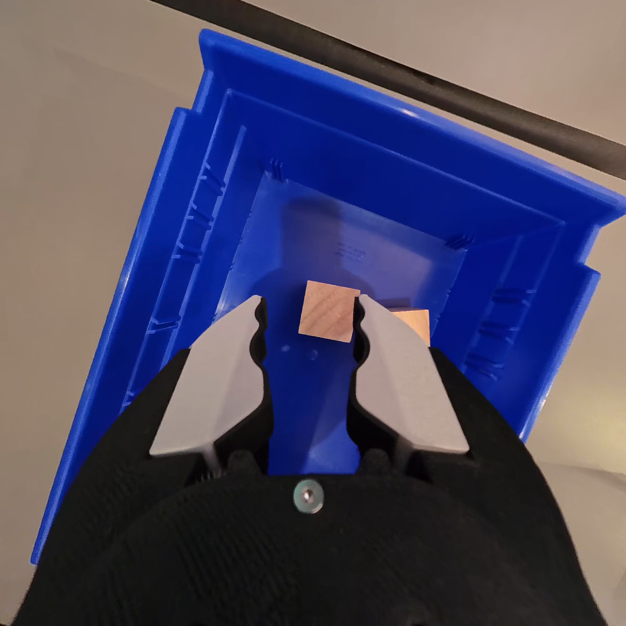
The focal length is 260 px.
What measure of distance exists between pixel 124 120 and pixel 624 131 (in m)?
0.411

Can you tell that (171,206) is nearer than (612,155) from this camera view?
Yes

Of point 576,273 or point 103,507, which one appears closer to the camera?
point 103,507

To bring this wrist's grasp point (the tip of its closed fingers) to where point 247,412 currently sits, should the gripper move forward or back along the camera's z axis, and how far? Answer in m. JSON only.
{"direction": "back", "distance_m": 0.075}

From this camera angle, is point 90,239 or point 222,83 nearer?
point 222,83

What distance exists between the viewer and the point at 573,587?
0.043 metres

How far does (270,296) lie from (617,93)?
329 mm

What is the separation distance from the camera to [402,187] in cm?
17.1

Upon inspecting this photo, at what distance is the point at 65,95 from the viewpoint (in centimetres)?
21.4

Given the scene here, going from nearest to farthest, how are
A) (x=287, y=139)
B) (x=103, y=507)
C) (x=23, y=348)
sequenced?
(x=103, y=507)
(x=287, y=139)
(x=23, y=348)

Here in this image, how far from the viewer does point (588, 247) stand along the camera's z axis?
13.3 centimetres

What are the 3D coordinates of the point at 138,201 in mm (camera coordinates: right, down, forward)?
(-147, -94, 221)

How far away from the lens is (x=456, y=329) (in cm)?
20.0

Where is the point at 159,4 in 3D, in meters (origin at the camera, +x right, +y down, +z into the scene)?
(-0.122, -0.244, 0.208)

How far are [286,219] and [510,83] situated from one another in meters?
0.213

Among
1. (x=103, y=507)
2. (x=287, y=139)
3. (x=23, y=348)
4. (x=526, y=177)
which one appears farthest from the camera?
(x=23, y=348)

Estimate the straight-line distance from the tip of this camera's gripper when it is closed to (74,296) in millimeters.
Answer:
222

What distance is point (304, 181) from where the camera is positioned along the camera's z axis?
212mm

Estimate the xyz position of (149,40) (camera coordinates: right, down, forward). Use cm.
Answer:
(-13.1, -21.8, 21.1)

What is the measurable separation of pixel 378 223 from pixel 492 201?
84 mm

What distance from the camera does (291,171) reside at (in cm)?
20.3

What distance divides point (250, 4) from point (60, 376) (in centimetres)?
35.0

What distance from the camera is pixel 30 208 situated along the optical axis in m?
0.221

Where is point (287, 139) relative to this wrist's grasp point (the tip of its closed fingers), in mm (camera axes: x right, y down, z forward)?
(-15, -103, 20)

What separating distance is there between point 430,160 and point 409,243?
8.6 cm

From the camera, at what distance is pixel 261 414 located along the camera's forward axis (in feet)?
0.236

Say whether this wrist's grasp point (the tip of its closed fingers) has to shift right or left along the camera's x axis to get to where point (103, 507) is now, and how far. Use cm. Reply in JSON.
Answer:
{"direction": "left", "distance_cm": 4.0}
